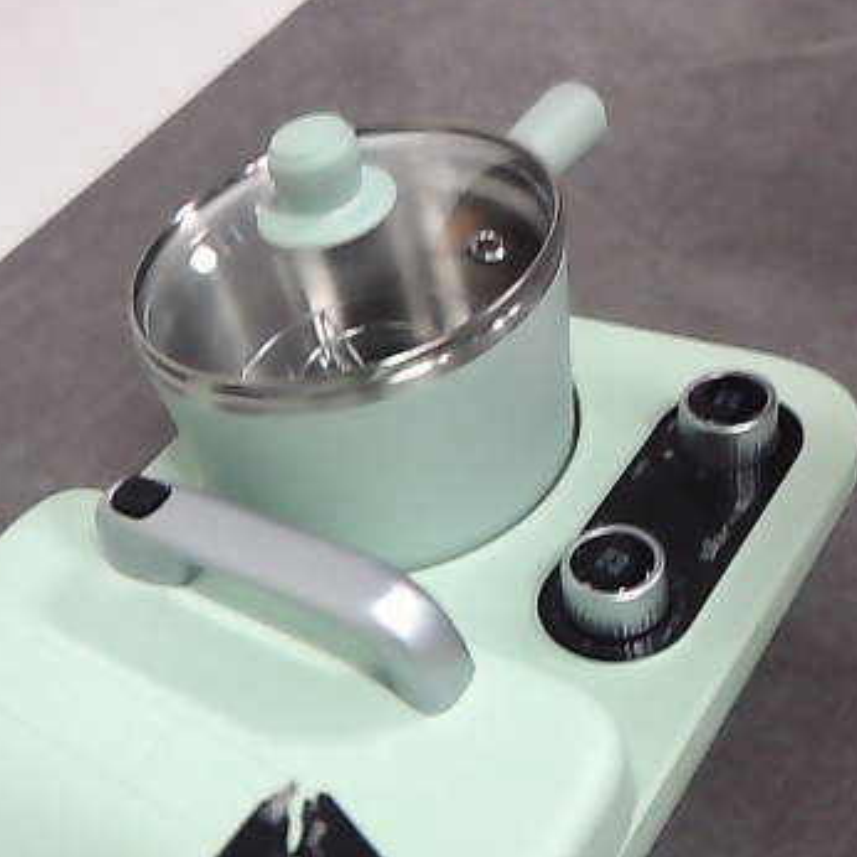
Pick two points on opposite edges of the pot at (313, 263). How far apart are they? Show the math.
Actual span ~ 15.8 cm
Edges: (135, 291), (569, 333)
Span in the image = sqrt((569 - 135)**2 + (333 - 291)**2) = 436 px
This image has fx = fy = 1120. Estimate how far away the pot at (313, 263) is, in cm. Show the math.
Depth = focal length * actual span / span in the image = 1120 * 15.8 / 436 = 40.6 cm
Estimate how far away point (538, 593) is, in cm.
38.7
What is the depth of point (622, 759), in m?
0.311
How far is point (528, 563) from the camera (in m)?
0.399
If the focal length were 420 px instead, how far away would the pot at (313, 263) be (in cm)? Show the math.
Depth = focal length * actual span / span in the image = 420 * 15.8 / 436 = 15.2 cm
